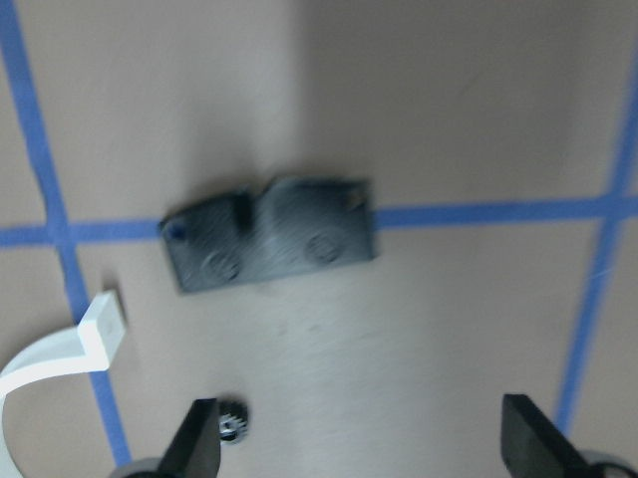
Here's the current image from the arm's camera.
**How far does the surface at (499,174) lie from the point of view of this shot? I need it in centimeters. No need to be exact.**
Close to 19 cm.

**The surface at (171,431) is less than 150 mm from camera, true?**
no

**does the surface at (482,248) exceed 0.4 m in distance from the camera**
no

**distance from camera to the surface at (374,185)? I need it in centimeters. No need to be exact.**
Somewhere near 19 cm.

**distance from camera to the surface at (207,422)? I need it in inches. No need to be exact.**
That's 5 in.

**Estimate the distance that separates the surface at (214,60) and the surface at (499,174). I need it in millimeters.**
Close to 123 mm.

